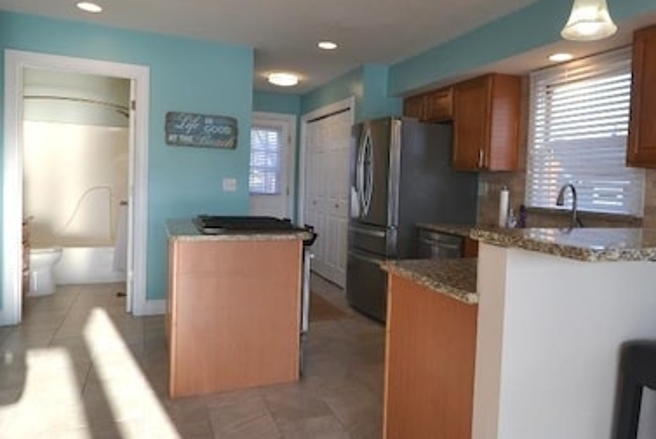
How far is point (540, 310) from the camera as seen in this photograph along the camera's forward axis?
4.52 feet

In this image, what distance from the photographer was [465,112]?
12.9ft

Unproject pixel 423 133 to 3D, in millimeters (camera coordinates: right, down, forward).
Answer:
(800, -709, 4074)

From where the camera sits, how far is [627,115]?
9.30 ft

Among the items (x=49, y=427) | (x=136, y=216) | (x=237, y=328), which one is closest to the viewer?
(x=49, y=427)

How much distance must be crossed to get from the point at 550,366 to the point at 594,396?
8.6 inches

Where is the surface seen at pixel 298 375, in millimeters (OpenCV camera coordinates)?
(-159, 930, 3113)

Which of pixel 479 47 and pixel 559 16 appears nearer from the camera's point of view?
pixel 559 16

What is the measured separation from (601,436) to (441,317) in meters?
0.61

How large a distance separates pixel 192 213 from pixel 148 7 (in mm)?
1708

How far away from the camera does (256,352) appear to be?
3034mm

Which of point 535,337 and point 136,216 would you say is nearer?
point 535,337

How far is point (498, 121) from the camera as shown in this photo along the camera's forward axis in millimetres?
3672

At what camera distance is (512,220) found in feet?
12.2

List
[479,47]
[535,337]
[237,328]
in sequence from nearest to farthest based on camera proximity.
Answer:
[535,337], [237,328], [479,47]

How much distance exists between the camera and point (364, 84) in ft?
16.3

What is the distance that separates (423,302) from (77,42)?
12.3ft

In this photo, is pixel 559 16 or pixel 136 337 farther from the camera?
pixel 136 337

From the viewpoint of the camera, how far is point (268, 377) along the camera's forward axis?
10.0ft

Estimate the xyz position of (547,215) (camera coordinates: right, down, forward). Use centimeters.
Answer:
(158, -3, 347)

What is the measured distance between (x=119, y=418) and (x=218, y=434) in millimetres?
527

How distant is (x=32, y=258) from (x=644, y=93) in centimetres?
515

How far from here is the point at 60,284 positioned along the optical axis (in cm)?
565
